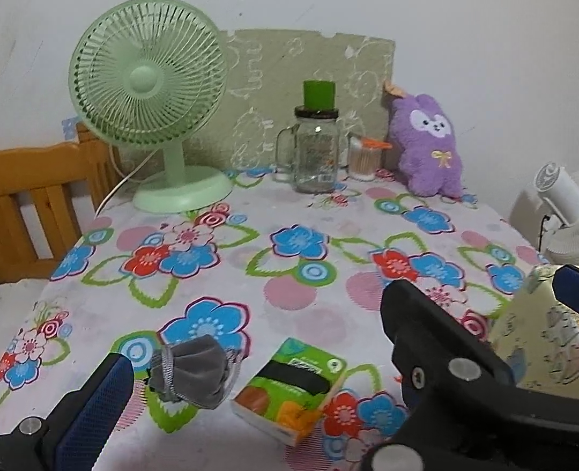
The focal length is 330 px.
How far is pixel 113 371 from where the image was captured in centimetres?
8.9

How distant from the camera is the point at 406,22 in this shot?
1.775 ft

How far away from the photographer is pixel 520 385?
7.67 inches

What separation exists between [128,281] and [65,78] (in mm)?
489

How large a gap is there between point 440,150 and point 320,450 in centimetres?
53.8

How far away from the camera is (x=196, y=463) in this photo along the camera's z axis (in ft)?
0.570

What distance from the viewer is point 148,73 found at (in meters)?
0.341

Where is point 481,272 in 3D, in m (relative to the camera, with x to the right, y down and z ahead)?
(0.247, 0.042, 0.370)

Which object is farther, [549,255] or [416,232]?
[549,255]

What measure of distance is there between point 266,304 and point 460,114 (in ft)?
2.090

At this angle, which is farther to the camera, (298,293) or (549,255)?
(549,255)

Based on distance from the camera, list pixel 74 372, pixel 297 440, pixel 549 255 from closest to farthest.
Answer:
1. pixel 297 440
2. pixel 74 372
3. pixel 549 255

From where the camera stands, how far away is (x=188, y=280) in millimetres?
345

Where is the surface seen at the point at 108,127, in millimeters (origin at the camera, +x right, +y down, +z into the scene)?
(-242, -152, 382)

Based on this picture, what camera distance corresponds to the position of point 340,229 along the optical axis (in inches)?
17.68

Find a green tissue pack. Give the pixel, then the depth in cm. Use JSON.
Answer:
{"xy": [289, 390], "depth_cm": 20.1}

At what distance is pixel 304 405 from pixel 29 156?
71.1 centimetres

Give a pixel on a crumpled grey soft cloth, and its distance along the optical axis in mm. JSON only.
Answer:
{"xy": [190, 370], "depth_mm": 205}

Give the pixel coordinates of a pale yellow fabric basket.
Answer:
(551, 361)

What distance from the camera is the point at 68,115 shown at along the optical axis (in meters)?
0.537
